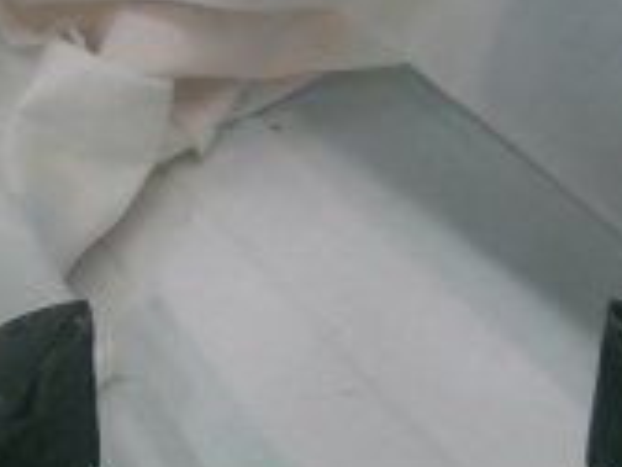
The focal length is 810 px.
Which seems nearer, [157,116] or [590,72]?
[590,72]

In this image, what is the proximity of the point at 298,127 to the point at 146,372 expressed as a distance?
0.10 meters

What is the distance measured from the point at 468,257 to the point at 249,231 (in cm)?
6.6

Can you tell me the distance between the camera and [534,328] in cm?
21.6

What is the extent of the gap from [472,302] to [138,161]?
0.350ft

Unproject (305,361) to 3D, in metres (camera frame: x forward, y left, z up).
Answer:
(0.218, 0.002, -0.035)

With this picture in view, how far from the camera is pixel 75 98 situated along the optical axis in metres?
0.23

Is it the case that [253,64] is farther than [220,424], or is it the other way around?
[253,64]

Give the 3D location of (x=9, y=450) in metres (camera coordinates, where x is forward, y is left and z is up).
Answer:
(0.070, 0.027, -0.020)

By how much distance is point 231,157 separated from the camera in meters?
0.27

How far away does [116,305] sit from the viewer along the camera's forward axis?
0.24 metres

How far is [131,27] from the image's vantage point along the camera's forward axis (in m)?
0.24

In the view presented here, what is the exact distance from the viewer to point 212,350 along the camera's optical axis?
22.4 centimetres

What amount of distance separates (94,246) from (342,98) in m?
0.10

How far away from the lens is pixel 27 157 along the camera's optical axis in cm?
22.5

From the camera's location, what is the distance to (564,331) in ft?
0.70

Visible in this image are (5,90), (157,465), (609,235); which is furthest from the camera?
(5,90)

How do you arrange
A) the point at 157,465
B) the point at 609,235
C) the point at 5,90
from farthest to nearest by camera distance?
the point at 5,90
the point at 609,235
the point at 157,465

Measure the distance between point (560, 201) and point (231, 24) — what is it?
11.0 cm

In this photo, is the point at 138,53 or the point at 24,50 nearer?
the point at 138,53

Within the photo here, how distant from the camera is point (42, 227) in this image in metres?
0.22

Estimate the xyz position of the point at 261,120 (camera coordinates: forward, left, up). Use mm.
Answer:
(279, 17, 38)

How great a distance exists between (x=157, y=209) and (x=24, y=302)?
0.07m
